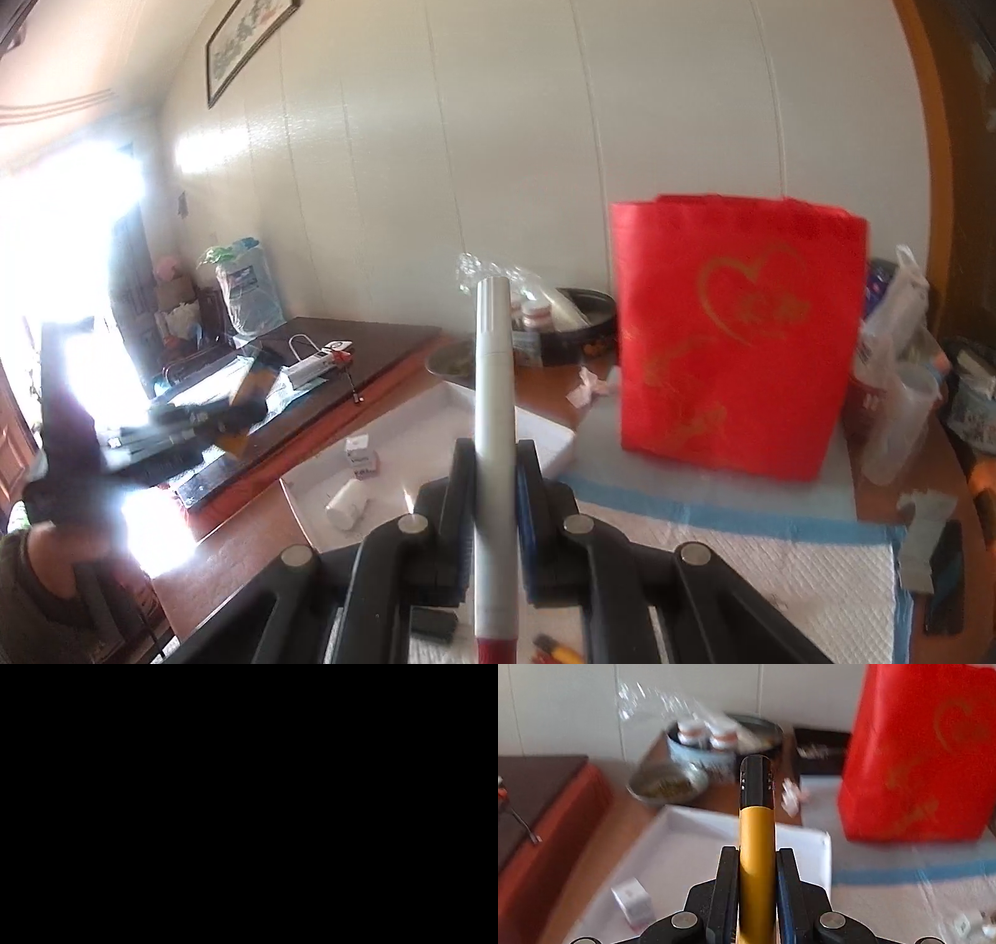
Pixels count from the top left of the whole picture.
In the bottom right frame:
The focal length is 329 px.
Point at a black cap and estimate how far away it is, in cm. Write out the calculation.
Location: (756, 783)
Opposite edges: (740, 782), (773, 782)
Apparent span = 773 - 740 = 33 px
Physical span: about 1.3 cm
Depth = focal length * physical span / apparent span = 329 * 1.3 / 33 = 13.0 cm
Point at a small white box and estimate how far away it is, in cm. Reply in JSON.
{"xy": [634, 900], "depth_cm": 31.8}
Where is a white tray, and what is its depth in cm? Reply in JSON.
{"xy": [684, 837], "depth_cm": 49.2}
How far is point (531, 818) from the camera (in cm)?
60.5
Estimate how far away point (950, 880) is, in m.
0.423
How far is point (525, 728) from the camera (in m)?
0.863
